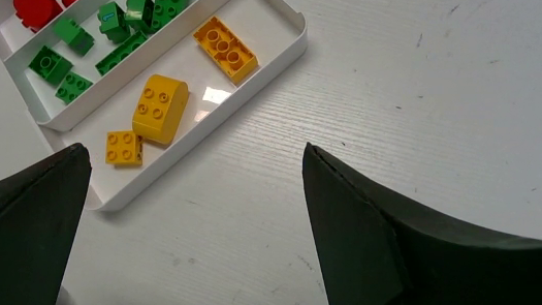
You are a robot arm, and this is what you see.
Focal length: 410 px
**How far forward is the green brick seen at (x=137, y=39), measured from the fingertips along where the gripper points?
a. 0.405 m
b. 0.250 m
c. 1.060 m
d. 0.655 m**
b

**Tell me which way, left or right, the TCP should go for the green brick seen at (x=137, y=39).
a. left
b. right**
a

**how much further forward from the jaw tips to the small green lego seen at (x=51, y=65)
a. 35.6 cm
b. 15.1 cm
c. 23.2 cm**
c

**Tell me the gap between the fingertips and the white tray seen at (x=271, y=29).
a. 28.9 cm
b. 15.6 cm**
a

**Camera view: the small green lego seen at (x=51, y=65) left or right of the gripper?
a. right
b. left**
b

